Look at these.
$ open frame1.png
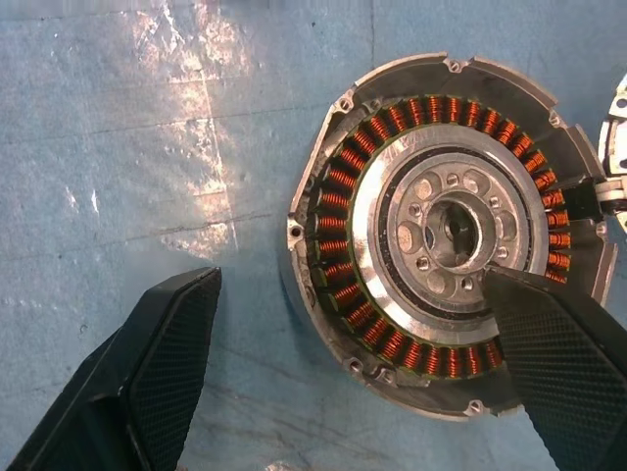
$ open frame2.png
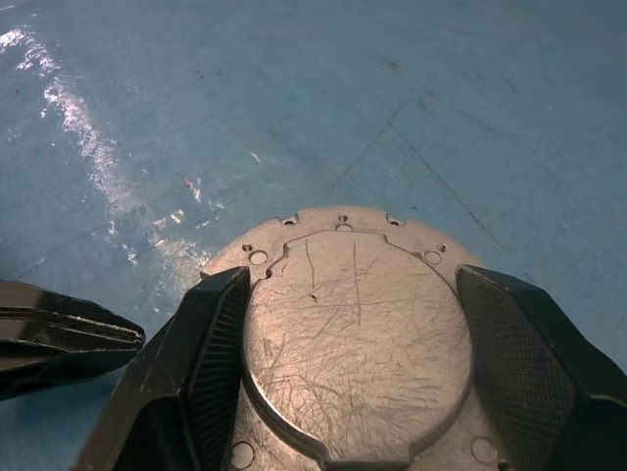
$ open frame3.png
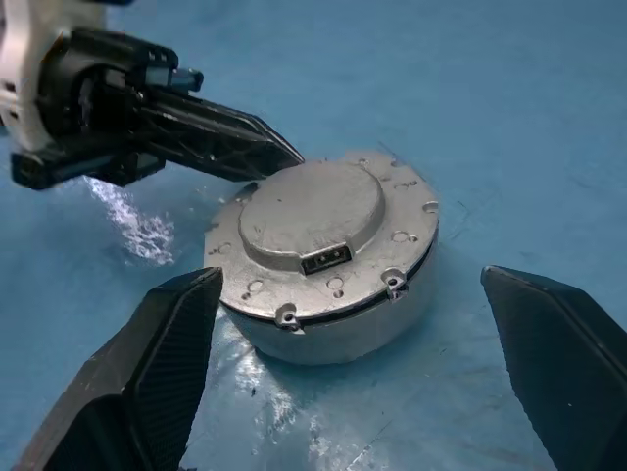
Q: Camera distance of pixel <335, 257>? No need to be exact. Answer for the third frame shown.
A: 13 cm
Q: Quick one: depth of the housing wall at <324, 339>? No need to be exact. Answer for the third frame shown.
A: 12 cm
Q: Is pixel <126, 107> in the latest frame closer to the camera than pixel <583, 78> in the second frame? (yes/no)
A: yes
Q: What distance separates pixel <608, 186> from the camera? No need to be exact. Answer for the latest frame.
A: 18 cm
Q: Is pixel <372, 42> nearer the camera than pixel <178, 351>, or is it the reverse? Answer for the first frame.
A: pixel <178, 351>
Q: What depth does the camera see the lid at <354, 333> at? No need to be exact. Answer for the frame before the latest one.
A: 9 cm
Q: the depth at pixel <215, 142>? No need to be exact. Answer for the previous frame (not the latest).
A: 20 cm
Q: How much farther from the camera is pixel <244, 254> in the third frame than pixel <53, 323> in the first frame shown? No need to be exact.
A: 4 cm
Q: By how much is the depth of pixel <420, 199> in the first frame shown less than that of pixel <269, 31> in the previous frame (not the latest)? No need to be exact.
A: 16 cm
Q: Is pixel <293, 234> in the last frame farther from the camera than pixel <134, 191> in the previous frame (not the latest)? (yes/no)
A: no
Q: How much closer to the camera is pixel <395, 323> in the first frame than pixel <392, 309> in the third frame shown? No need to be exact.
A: 2 cm
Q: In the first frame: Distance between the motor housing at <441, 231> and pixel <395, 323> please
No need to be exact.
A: 3 cm
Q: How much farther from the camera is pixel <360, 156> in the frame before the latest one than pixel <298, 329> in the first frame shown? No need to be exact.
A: 8 cm
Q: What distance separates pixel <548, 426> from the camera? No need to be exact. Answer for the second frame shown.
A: 6 cm
